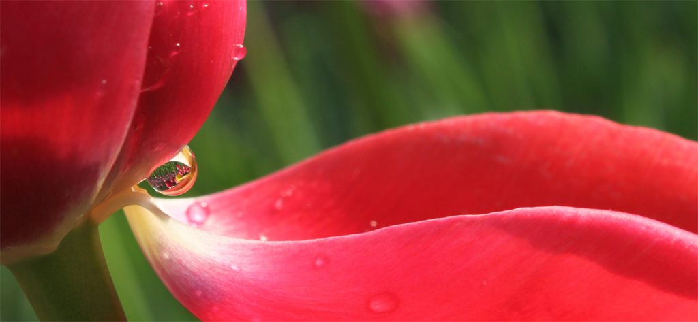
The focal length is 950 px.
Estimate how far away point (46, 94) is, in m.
0.06
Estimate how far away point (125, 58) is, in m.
0.06
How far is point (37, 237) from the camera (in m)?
0.07
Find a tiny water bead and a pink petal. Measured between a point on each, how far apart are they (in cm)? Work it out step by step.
Tiny water bead: at (175, 174), depth ≈ 8.3 cm
Pink petal: at (463, 178), depth ≈ 8.8 cm
Gap in the image plane ≈ 2.6 cm
Depth gap = 8.8 - 8.3 = 0.5 cm
Distance = √(gap in the image plane² + depth gap²) = √(2.6² + 0.5²) = 2.6 cm
